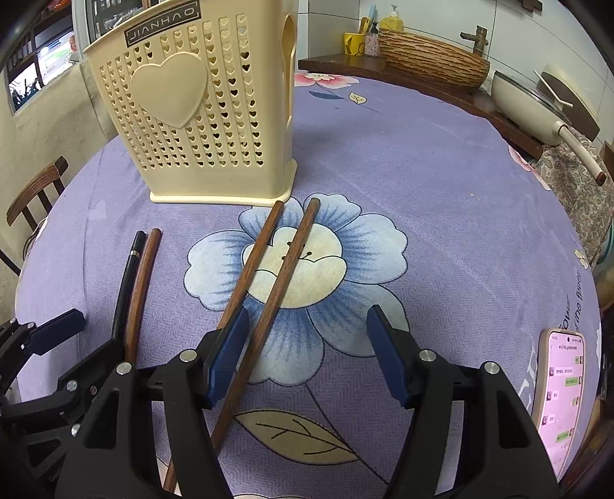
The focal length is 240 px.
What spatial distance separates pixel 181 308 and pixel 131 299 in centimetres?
4.3

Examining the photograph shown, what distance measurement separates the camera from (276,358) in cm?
11.0

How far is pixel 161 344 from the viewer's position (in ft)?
0.362

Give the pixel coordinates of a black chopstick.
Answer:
[127,276]

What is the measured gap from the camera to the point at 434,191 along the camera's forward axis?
0.595 feet

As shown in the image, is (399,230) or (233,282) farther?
(399,230)

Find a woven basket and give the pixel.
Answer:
(429,57)

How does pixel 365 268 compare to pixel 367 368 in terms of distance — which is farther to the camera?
pixel 365 268

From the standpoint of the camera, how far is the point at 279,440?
3.33 inches

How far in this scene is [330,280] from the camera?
0.137 meters

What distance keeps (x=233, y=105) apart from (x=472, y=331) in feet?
0.625

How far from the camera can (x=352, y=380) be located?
0.337 ft

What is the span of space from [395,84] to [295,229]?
1.959ft

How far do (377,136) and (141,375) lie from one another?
28.6 centimetres

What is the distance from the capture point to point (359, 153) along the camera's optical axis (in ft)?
0.702

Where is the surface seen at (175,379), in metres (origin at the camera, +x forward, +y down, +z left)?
(0.061, 0.043, 0.043)

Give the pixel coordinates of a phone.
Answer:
[562,399]

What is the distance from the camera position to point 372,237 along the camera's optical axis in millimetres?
154

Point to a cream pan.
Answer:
(537, 103)

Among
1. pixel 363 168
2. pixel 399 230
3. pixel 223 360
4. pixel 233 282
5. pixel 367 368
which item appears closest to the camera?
pixel 223 360

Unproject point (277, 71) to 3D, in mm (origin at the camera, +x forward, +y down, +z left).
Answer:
(96, -90, 15)

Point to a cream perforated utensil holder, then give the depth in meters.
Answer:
[200,119], 0.117 meters
